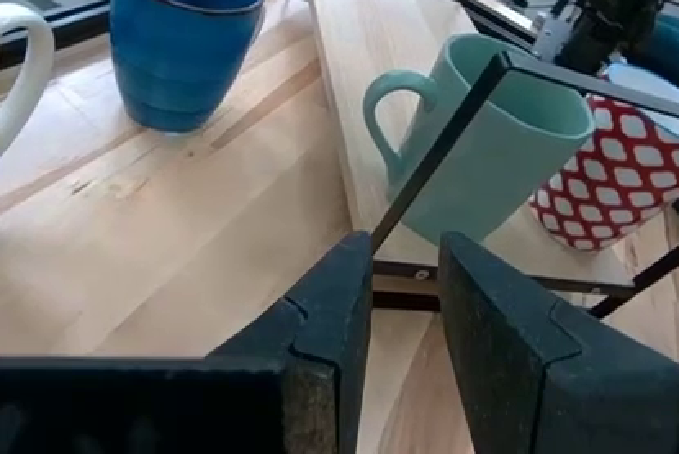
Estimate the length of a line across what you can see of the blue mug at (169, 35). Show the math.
Physical size ≈ 8.2 cm
Opposite edges: (110, 28), (250, 45)
Size in the image = √((250 − 110)² + (45 − 28)²) = 141 px
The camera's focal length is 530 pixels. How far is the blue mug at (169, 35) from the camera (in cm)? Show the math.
Distance = focal length × physical size ÷ size in the image = 530 × 8.2 ÷ 141 = 30.8 cm
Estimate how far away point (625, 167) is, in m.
0.304
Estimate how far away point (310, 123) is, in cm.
42.7
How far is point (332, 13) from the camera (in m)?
0.486
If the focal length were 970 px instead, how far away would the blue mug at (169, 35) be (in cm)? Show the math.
Distance = focal length × physical size ÷ size in the image = 970 × 8.2 ÷ 141 = 56.4 cm
